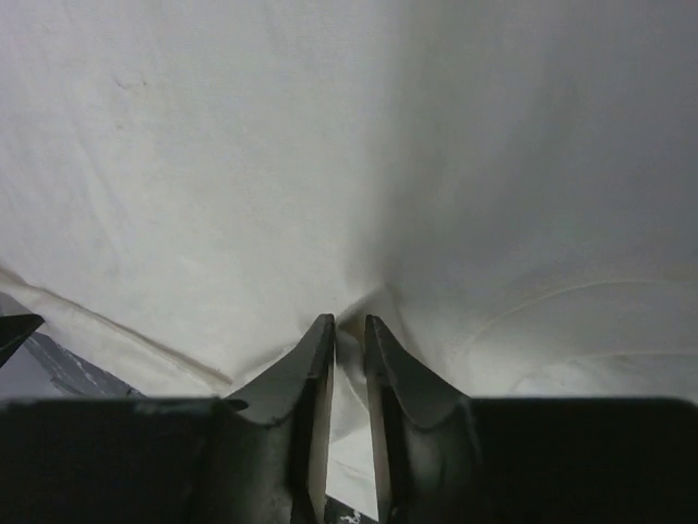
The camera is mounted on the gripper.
Prompt: I'm trying to figure out if the spot at (75, 307) or the spot at (375, 307) is closer to the camera. Which?
A) the spot at (75, 307)
B) the spot at (375, 307)
Response: B

Prompt: For this image, determine the depth of the spot at (170, 270).
A) 13.7 inches
B) 6.3 inches
C) 9.3 inches
Response: C

Prompt: Next: depth of the spot at (133, 366) minus depth of the spot at (503, 308).
A) 6.1 inches
B) 15.0 inches
C) 9.6 inches
D) 23.6 inches
Response: C

Prompt: the spot at (52, 280) or the spot at (209, 75) nearer to camera
A) the spot at (52, 280)
B) the spot at (209, 75)
Response: B

